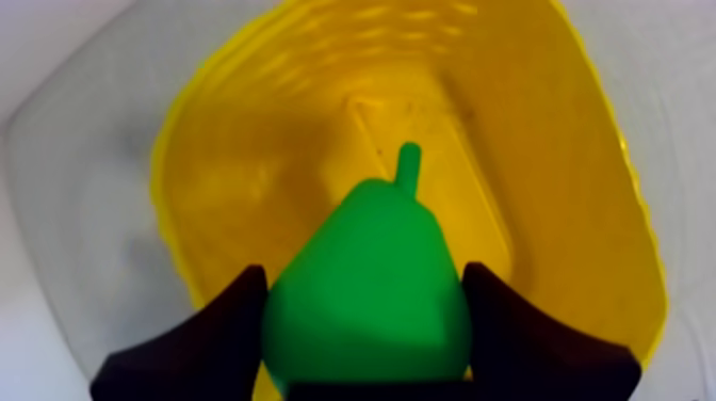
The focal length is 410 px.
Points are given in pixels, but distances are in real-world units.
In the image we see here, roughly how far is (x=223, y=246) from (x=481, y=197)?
15.4cm

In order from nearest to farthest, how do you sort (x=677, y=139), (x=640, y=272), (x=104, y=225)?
(x=640, y=272) < (x=677, y=139) < (x=104, y=225)

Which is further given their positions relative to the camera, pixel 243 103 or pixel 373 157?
pixel 373 157

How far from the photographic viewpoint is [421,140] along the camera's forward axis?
9.63 inches

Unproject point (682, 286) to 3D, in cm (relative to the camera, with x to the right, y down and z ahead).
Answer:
(25.2, 6.4, 24.1)

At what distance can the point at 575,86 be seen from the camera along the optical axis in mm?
143

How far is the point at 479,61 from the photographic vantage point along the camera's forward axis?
192 mm

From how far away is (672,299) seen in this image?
9.59 inches

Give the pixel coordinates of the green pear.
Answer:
(368, 289)

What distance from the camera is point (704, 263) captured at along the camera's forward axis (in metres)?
0.24

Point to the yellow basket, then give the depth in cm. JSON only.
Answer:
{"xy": [267, 160], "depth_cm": 23.7}

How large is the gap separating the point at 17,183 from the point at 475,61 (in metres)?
0.40

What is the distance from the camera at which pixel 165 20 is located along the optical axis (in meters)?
0.26

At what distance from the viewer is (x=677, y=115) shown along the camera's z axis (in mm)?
229

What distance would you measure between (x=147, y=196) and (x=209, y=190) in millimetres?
116

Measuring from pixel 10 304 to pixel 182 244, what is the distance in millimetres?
309

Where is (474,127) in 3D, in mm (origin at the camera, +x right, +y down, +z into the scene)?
(68, -44, 231)

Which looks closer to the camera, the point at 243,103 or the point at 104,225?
the point at 243,103

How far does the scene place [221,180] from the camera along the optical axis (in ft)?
0.66
